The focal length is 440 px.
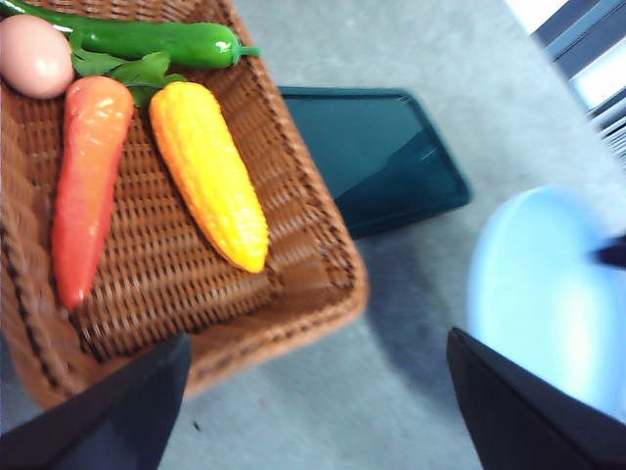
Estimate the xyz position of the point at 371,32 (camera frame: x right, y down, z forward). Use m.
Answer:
(0.067, -0.268, 0.589)

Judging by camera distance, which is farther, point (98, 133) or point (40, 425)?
point (98, 133)

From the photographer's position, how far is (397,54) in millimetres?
600

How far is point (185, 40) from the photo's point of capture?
1.050 ft

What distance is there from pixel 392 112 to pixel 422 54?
0.555ft

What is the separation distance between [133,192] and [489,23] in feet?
2.607

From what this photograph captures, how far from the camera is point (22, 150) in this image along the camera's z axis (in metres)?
0.264

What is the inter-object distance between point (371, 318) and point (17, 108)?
11.43 inches

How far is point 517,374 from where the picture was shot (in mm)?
93

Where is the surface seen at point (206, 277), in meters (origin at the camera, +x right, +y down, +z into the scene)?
(-0.076, 0.028, 0.298)

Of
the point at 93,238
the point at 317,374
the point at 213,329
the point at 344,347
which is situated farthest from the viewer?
the point at 344,347

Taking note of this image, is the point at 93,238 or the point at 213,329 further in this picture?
the point at 213,329

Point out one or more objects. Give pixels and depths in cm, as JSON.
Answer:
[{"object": "plate", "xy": [538, 294], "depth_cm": 34.0}, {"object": "brown wicker basket", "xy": [314, 254], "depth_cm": 31.0}, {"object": "peach-like fruit", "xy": [34, 55], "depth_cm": 26.3}, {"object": "corn", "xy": [211, 175], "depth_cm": 28.3}, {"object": "green pepper", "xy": [157, 39], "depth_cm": 31.5}]

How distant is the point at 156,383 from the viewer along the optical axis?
0.101m

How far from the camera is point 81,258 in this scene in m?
0.239

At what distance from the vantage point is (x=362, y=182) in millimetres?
437

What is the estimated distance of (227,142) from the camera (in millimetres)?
299

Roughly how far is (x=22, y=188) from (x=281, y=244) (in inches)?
6.25
